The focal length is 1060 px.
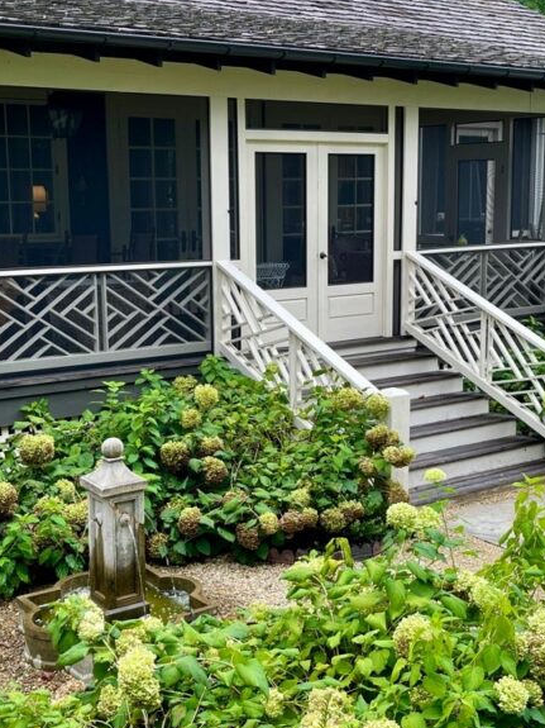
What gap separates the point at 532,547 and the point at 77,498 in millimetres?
3338

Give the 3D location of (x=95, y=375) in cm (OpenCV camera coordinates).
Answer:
(-149, 10, 894)

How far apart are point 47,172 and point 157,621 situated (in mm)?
6112

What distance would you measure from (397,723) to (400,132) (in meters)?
8.55

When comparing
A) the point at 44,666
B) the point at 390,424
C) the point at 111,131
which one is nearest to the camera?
the point at 44,666

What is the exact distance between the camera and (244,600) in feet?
20.6

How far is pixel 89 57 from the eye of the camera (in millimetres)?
8602

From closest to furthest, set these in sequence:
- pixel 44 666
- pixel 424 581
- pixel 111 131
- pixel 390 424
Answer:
pixel 424 581 < pixel 44 666 < pixel 390 424 < pixel 111 131

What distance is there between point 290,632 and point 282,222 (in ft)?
22.6

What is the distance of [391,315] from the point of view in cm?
1103

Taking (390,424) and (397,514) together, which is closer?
(397,514)

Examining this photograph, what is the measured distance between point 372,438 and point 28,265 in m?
3.58

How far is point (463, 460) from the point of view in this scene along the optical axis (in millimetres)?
9192

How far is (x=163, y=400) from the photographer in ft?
25.5

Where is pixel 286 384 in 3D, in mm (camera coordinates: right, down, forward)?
(115, 168, 8709)

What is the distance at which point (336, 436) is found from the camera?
24.7ft

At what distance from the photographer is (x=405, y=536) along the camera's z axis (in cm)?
426

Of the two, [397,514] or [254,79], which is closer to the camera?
[397,514]

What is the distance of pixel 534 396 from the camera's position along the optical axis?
9.72 metres

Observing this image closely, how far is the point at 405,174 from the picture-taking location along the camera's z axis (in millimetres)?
10996

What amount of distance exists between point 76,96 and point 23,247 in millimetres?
1398

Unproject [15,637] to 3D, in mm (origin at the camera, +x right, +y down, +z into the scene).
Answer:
(-1381, 1471, 5678)

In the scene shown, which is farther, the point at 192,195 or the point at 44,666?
the point at 192,195
